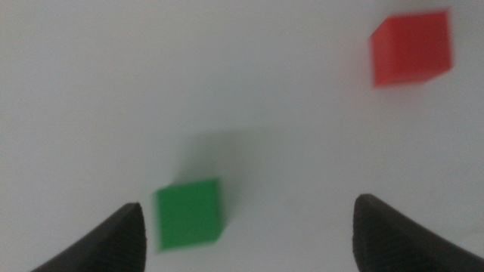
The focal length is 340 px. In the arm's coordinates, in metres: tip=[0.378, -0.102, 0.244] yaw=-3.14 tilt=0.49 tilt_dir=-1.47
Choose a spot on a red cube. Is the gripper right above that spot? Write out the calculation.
Red cube: at (411, 38)
Going straight down, the gripper lands at: (262, 189)
Gap right in the picture ≈ 0.130 m
Gap up in the picture ≈ 0.123 m
Picture right, in the arm's axes = (cos(yaw), sin(yaw)) = (cos(-3.14), sin(-3.14)) = (-1.000, -0.002)
Picture up, in the arm's axes = (-sin(yaw), cos(yaw)) = (0.002, -1.000)
Move = gap right · picture right + gap up · picture up = 0.130 · (-1.000, -0.002) + 0.123 · (0.002, -1.000) = (-0.130, -0.123) m
Goal = tip + move = (0.378, -0.102) + (-0.130, -0.123) = (0.248, -0.225) m
Distance to move = √((-0.130)² + (-0.123)²) = 0.179 m
Lined up (within 0.02 m)? 0.179 ≥ 0.02, so no
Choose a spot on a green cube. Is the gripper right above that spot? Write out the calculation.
Green cube: at (187, 201)
Going straight down, the gripper lands at: (262, 189)
Gap right in the picture ≈ -0.063 m
Gap up in the picture ≈ -0.005 m
Picture right, in the arm's axes = (cos(yaw), sin(yaw)) = (cos(-3.14), sin(-3.14)) = (-1.000, -0.002)
Picture up, in the arm's axes = (-sin(yaw), cos(yaw)) = (0.002, -1.000)
Move = gap right · picture right + gap up · picture up = -0.063 · (-1.000, -0.002) + (-0.005) · (0.002, -1.000) = (0.063, 0.005) m
Goal = tip + move = (0.378, -0.102) + (0.063, 0.005) = (0.441, -0.097) m
Distance to move = √(0.063² + 0.005²) = 0.063 m
Lined up (within 0.02 m)? 0.063 ≥ 0.02, so no
